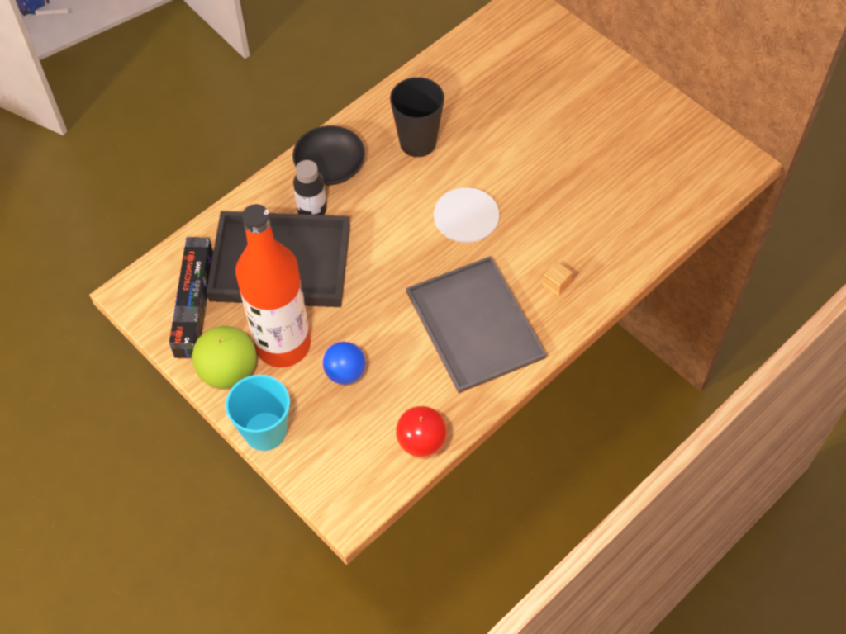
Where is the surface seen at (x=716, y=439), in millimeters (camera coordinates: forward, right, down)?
(1351, 315, 132)

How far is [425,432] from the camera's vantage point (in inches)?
61.81

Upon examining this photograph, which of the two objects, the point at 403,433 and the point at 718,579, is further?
the point at 718,579

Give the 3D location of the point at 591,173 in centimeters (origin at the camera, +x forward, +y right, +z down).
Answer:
(184.2, 24.7, -21.0)

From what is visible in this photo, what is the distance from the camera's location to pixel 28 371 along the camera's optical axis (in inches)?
98.22

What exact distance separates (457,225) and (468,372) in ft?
0.776

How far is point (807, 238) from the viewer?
2.640 m

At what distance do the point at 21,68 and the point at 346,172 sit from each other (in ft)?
3.667

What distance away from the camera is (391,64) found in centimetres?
289.3

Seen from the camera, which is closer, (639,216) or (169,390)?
(639,216)

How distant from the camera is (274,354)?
5.423 feet

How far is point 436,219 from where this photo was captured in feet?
5.902

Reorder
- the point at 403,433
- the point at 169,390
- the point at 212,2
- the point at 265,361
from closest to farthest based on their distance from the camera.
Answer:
the point at 403,433 → the point at 265,361 → the point at 169,390 → the point at 212,2

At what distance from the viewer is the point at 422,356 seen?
5.547 feet

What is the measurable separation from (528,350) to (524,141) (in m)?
0.357

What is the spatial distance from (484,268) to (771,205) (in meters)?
0.491

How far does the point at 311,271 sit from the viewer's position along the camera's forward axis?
5.765ft
